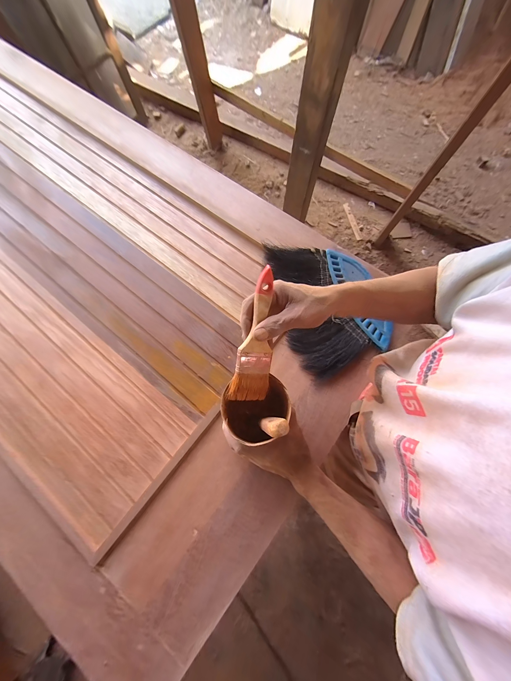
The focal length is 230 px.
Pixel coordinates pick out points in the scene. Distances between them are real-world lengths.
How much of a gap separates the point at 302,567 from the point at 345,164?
2.113 meters

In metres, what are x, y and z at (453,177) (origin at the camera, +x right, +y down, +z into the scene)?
(1.400, -1.153, 1.624)

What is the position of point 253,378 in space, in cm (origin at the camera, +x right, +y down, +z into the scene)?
(-0.3, 5.3, 32.1)

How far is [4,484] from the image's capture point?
42.1 centimetres

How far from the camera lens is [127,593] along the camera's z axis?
381 millimetres

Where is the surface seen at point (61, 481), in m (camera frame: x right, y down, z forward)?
(-0.364, 0.265, 0.430)

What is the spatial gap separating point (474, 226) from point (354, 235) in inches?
28.09

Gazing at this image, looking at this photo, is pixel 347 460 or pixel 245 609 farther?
pixel 245 609

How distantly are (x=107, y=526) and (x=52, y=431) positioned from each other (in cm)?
21.1

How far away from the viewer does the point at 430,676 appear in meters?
0.224

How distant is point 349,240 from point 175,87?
1.985 meters

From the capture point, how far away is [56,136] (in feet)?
2.252

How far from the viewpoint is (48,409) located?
46.7cm

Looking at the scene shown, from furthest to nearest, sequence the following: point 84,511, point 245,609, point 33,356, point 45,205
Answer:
point 245,609 → point 45,205 → point 33,356 → point 84,511

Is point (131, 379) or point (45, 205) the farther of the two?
point (45, 205)

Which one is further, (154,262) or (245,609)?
(245,609)

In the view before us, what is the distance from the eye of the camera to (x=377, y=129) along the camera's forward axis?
181.0cm

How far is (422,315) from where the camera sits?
37.0cm

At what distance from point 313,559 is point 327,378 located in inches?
45.39

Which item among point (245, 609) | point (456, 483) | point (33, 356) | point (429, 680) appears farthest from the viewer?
point (245, 609)

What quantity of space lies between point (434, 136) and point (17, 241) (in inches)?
103.56

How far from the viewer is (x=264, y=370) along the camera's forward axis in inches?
12.72

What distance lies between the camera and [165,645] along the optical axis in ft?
1.181
